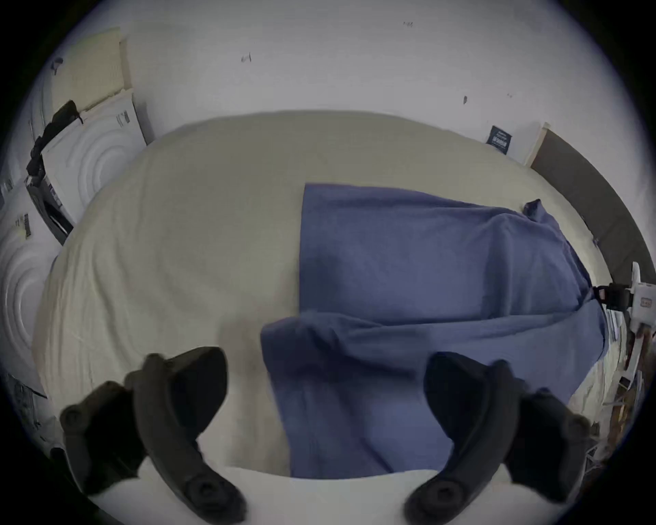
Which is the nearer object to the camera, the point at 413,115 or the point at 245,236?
the point at 245,236

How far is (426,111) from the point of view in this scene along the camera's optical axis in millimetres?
623

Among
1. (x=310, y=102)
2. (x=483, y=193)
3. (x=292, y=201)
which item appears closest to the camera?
(x=292, y=201)

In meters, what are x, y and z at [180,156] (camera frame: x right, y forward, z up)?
(-0.375, 0.348, 0.271)

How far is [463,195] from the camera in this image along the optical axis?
0.265 m

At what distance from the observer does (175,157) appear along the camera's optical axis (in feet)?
1.147

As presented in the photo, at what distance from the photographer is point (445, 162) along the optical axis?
345mm

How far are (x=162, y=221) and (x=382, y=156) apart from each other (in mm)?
383

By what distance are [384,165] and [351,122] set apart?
0.328m

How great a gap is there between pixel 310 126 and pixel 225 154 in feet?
0.788

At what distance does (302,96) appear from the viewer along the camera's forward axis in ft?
2.002

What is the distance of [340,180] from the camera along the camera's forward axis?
0.835ft

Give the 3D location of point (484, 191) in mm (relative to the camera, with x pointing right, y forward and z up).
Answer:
(313, 288, 143)

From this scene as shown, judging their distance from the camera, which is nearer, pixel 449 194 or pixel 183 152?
pixel 449 194

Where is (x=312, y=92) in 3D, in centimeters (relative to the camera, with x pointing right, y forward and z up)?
(-6.8, 59.8, 70.8)

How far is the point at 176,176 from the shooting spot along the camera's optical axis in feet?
0.927

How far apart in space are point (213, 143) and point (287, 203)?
0.375 m

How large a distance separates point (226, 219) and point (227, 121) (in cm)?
67.0

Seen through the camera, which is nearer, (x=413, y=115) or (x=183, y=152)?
(x=183, y=152)

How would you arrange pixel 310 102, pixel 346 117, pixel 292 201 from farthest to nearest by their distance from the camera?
pixel 310 102 → pixel 346 117 → pixel 292 201

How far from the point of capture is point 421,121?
66.4 cm

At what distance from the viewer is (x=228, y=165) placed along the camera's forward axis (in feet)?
0.942

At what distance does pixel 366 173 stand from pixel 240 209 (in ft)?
0.614
